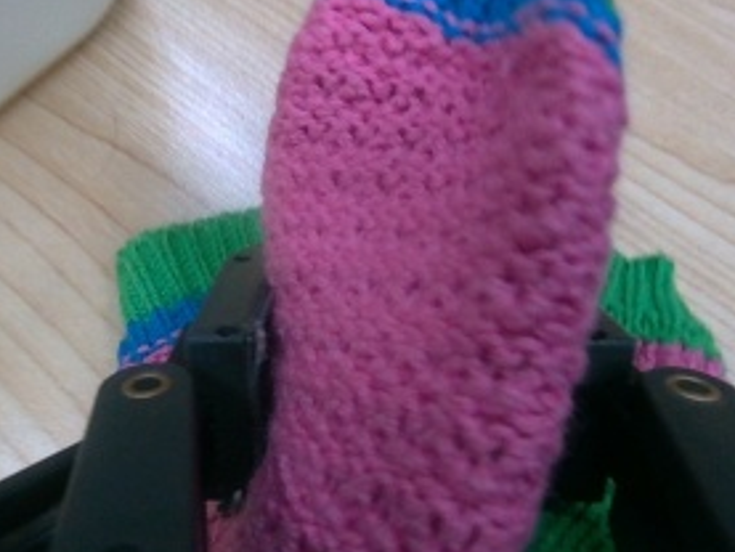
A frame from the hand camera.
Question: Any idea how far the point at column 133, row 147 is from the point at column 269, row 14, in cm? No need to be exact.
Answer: 5 cm

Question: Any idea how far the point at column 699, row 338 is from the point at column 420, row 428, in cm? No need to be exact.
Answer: 7 cm

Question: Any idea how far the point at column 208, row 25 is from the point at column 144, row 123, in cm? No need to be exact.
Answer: 3 cm

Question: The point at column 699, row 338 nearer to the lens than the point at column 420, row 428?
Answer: no

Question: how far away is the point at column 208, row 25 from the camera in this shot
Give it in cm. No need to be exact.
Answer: 14 cm

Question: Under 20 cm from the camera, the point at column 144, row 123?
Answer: yes

